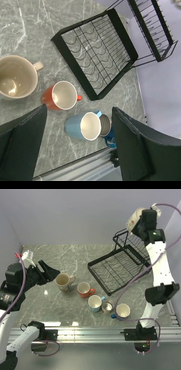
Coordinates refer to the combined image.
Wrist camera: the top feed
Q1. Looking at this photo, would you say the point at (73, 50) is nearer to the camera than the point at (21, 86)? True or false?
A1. false

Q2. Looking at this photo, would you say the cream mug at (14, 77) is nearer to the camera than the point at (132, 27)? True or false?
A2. true

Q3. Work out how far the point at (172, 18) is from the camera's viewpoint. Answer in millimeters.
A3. Roughly 783 mm from the viewpoint.

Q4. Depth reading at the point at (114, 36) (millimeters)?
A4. Around 775 mm.

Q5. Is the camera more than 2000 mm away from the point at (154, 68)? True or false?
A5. false

